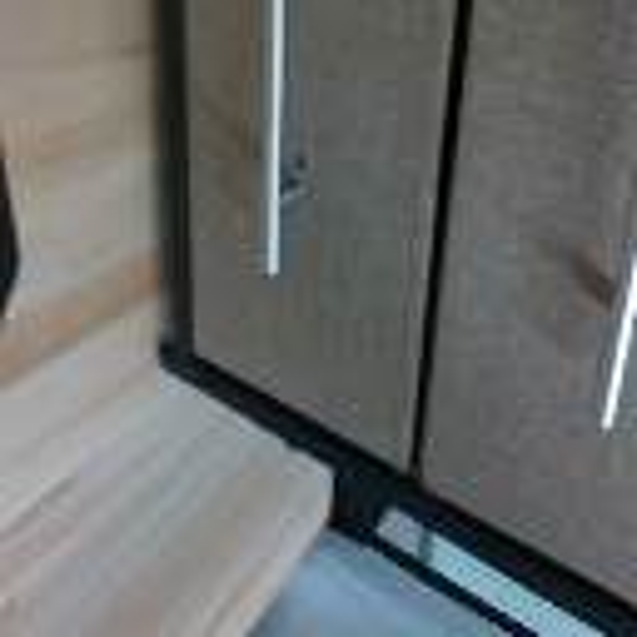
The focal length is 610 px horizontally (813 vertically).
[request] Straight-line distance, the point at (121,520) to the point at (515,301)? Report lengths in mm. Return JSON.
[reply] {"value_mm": 349}
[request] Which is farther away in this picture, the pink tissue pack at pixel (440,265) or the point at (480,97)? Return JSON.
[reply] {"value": null}
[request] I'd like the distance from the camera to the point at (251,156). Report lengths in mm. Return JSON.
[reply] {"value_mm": 421}
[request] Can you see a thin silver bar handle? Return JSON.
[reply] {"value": true}
